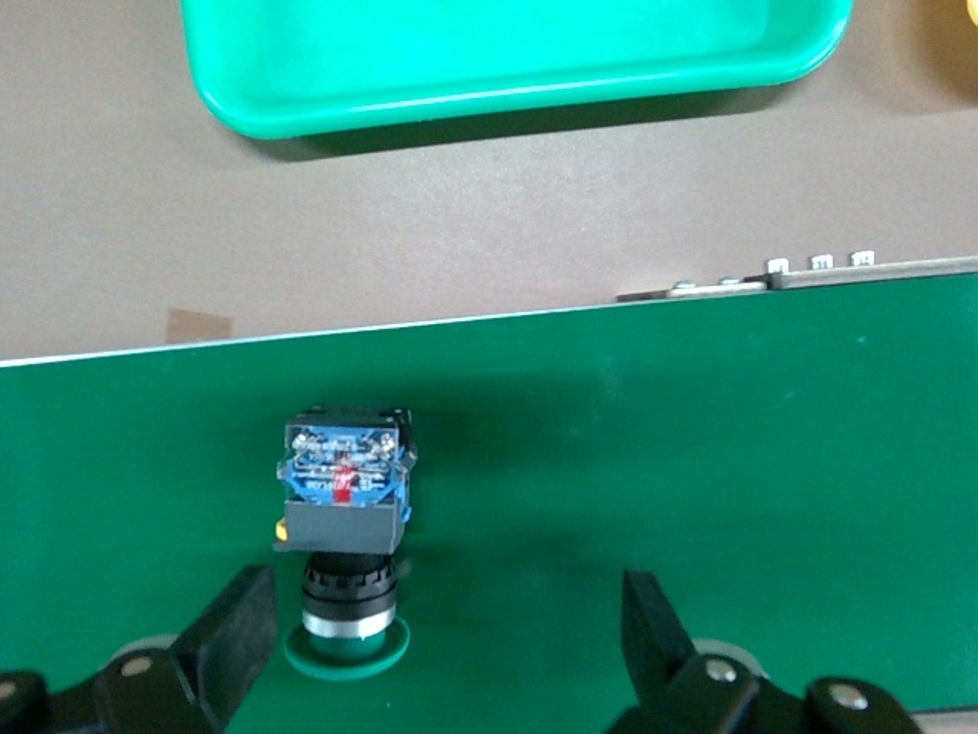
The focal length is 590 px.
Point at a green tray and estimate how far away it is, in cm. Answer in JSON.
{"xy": [506, 61], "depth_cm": 24.6}
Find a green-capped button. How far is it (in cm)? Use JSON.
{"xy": [347, 528], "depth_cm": 16.8}
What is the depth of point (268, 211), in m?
0.257
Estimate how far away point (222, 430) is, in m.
0.195
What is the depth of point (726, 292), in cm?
18.9
